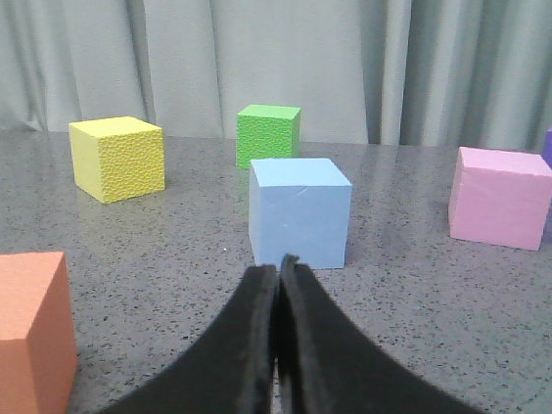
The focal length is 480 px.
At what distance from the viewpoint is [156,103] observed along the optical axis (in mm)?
625

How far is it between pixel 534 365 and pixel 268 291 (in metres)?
0.201

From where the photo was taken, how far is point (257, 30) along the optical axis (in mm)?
604

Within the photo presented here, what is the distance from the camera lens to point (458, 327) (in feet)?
0.897

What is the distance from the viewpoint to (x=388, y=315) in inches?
11.05

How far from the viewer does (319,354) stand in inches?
3.02

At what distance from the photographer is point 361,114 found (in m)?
0.633

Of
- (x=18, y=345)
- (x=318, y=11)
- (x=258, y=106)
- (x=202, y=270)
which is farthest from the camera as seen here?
(x=318, y=11)

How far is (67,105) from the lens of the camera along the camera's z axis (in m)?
0.636

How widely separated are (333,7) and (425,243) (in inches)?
13.74

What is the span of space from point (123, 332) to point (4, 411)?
92 millimetres

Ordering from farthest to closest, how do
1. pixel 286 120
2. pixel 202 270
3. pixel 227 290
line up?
pixel 286 120
pixel 202 270
pixel 227 290

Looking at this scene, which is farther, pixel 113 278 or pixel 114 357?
pixel 113 278

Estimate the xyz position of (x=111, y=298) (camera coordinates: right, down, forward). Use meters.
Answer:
(-0.097, 0.054, 0.288)

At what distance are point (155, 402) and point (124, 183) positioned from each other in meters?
0.383

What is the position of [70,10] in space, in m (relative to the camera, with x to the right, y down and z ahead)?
(-0.248, -0.238, 0.575)

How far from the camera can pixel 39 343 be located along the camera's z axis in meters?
0.174

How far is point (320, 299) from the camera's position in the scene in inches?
3.97

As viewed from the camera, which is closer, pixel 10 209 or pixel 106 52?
pixel 10 209

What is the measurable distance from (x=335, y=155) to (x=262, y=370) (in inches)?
20.50

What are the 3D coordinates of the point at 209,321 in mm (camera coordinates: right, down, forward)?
(-37, 63, 270)

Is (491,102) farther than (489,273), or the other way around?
(491,102)

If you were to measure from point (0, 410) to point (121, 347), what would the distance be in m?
0.082
